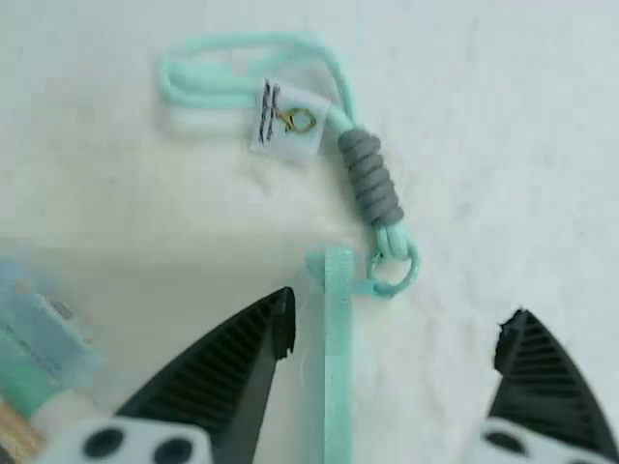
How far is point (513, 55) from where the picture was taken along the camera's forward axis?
0.206 metres

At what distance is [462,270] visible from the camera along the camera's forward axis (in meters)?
0.196

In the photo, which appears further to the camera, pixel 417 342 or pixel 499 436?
pixel 417 342

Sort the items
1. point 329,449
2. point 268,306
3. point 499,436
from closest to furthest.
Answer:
1. point 499,436
2. point 268,306
3. point 329,449

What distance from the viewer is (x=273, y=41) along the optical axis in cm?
21.1

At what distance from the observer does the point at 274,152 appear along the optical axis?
0.667ft

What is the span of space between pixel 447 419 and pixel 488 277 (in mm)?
64

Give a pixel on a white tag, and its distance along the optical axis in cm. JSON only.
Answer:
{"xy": [287, 122], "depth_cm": 20.1}

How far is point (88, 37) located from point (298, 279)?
0.527 feet

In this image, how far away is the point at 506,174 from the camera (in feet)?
0.656

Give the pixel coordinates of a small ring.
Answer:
(392, 271)

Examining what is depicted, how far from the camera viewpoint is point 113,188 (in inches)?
8.18

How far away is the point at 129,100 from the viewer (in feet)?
0.698

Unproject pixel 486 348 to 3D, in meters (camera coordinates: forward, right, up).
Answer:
(0.191, 0.073, -0.051)

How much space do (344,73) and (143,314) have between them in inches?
5.63

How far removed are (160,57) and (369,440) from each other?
203 millimetres

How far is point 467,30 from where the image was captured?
208mm

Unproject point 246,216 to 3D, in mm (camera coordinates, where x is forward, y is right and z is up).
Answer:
(203, -34, 8)

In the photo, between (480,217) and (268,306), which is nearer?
(268,306)

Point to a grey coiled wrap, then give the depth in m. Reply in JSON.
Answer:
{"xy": [369, 174], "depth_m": 0.190}
